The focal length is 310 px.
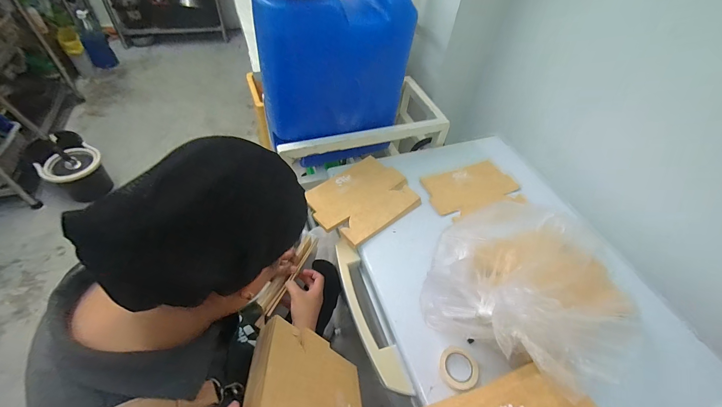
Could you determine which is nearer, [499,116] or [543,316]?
[543,316]

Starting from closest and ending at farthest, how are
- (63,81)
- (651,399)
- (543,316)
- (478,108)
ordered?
1. (543,316)
2. (651,399)
3. (478,108)
4. (63,81)

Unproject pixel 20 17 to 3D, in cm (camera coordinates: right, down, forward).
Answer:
(-196.1, -106.9, 179.7)

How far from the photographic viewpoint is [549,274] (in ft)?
1.58

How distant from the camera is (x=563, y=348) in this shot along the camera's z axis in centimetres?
37.6

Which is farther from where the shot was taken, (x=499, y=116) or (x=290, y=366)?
(x=499, y=116)

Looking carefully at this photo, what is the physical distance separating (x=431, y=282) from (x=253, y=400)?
285 millimetres

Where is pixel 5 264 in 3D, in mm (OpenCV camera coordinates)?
(-1496, 257, 1314)

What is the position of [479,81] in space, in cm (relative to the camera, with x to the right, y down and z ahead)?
(36.8, -38.0, 97.1)

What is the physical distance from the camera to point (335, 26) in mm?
608

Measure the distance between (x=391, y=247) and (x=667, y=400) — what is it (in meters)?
0.52

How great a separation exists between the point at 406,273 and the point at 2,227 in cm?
191.3

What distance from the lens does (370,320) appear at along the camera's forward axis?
61.6cm

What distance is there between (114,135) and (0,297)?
3.454 feet

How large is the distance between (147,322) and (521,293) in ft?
1.43

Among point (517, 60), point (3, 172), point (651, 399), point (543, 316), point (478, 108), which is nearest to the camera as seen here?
point (543, 316)

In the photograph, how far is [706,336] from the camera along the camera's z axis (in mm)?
553

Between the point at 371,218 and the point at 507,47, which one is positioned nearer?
the point at 371,218

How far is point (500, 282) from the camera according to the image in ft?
1.55

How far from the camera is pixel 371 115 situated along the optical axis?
74.6cm

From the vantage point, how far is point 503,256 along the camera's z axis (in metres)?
0.48

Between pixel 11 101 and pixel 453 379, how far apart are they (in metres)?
2.32

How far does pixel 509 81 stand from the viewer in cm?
91.1
